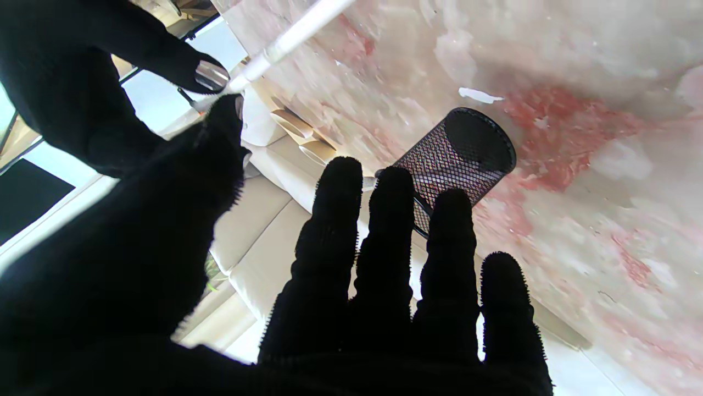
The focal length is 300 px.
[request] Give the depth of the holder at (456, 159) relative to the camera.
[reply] 27.7 centimeters
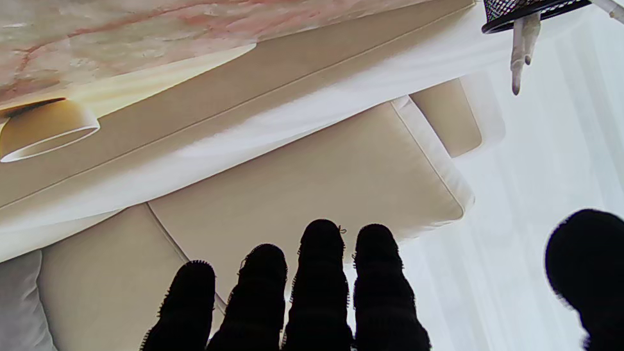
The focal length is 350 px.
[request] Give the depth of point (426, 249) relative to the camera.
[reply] 55.2 centimeters
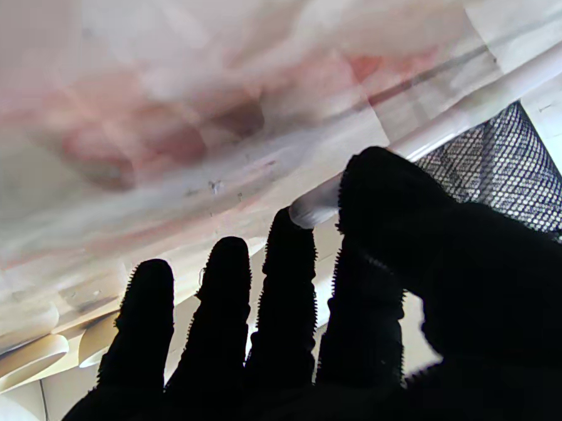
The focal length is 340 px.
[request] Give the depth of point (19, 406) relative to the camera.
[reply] 55.5 centimeters
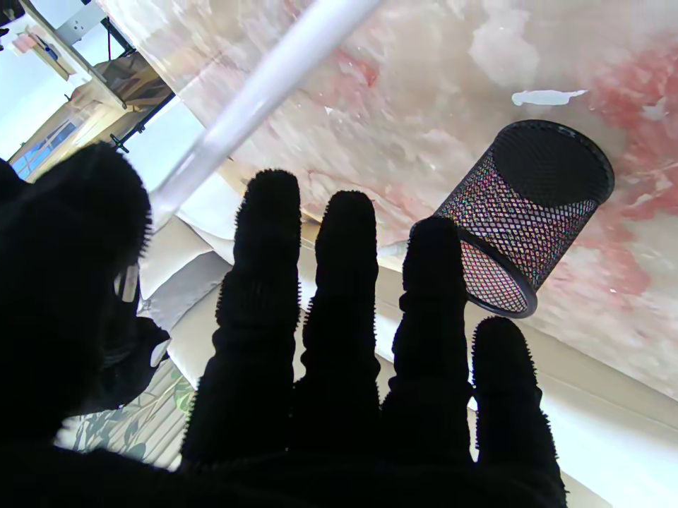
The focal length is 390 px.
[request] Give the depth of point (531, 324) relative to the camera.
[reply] 51.1 centimeters
